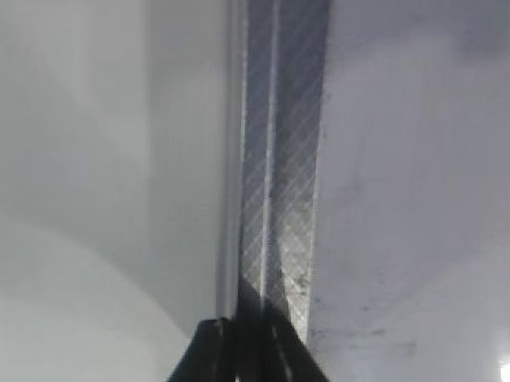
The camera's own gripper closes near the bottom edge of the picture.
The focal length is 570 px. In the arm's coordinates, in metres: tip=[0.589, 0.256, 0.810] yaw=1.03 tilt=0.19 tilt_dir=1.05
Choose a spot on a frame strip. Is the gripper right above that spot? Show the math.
Frame strip: at (282, 127)
Spot straight below the gripper: (242, 361)
Error right in the image: about 0.007 m
Error up in the image: about 0.052 m
Image right, in the arm's axes = (cos(yaw), sin(yaw)) = (cos(1.03), sin(1.03)) = (0.515, 0.857)
Image up, in the arm's axes = (-sin(yaw), cos(yaw)) = (-0.857, 0.515)
Move = error right * image right + error up * image up = 0.007 * (0.515, 0.857) + 0.052 * (-0.857, 0.515) = (-0.041, 0.033) m
New position = tip + move = (0.589, 0.256) + (-0.041, 0.033) = (0.548, 0.289) m
Distance to move = sqrt((-0.041)^2 + 0.033^2) = 0.053 m
Lined up (within 0.02 m)? 0.053 >= 0.02, so no
